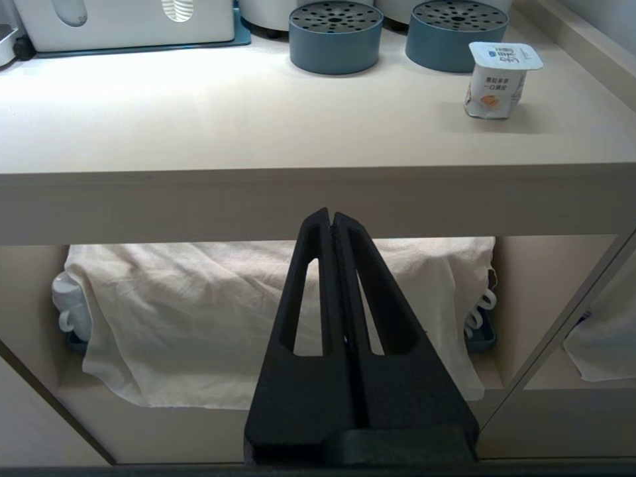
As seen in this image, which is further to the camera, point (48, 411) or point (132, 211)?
point (48, 411)

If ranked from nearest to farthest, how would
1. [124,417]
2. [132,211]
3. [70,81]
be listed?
[132,211] → [70,81] → [124,417]

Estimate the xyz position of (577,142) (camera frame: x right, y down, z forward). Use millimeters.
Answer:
(257, -96, 442)

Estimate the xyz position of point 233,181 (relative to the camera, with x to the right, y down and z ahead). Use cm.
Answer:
(-8.0, -5.4, 40.5)

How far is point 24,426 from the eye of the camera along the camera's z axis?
2.603ft

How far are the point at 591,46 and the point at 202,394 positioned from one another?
2.566 ft

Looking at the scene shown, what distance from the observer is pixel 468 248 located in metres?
0.721

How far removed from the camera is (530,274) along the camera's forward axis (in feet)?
2.268

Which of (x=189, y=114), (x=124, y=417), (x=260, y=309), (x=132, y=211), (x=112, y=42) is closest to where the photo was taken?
(x=132, y=211)

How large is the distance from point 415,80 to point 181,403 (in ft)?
2.122

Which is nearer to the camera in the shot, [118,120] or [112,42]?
[118,120]

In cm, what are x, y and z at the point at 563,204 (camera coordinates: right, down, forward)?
(25.2, -3.5, 45.7)

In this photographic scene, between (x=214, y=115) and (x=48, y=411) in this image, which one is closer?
(x=214, y=115)

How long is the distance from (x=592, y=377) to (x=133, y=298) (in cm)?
83.9

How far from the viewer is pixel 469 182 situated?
0.424 meters

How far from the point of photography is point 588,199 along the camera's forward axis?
455 millimetres

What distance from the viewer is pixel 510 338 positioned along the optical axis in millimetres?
768

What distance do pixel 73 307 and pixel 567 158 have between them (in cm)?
73.9

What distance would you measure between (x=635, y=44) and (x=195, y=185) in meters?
0.565

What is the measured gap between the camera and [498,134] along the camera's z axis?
45.1cm

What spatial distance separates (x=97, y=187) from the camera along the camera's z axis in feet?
1.319

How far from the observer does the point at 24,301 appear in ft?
2.167

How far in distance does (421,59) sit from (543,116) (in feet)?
0.572
